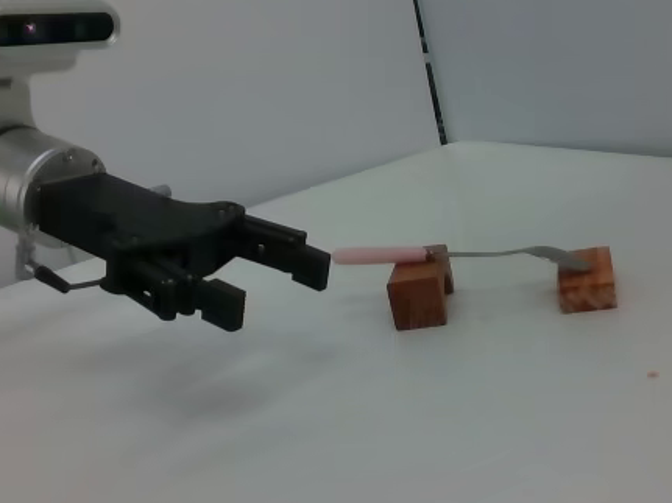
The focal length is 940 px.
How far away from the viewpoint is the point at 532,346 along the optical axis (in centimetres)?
48.6

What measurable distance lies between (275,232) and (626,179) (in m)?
0.363

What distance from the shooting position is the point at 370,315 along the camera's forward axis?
580mm

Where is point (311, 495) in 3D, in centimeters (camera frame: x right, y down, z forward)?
(-1.0, 10.1, 39.5)

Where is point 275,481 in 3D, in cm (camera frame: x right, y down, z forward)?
(-2.6, 9.9, 41.2)

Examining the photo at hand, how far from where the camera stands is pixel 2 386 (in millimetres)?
603

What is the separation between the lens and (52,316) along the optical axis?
2.386 ft

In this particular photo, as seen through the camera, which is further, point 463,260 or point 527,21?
point 527,21

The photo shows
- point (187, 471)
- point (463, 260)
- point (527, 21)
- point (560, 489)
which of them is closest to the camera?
point (560, 489)

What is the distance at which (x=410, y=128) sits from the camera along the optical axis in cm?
101.3

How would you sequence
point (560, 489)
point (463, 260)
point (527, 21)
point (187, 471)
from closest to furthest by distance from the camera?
point (560, 489) → point (187, 471) → point (463, 260) → point (527, 21)

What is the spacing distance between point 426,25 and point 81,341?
1.727ft

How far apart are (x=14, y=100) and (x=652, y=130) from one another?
0.519 meters

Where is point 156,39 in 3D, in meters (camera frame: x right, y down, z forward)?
(-0.172, -0.204, 0.902)

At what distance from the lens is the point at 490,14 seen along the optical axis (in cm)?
90.3

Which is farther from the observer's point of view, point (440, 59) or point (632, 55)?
point (440, 59)

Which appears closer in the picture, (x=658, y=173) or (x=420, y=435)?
(x=420, y=435)

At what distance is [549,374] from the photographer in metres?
0.451

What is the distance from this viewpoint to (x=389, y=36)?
983 millimetres

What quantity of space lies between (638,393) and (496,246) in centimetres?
24.8

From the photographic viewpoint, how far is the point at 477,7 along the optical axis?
913 mm

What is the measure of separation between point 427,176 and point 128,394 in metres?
0.445

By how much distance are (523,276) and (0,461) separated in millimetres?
317
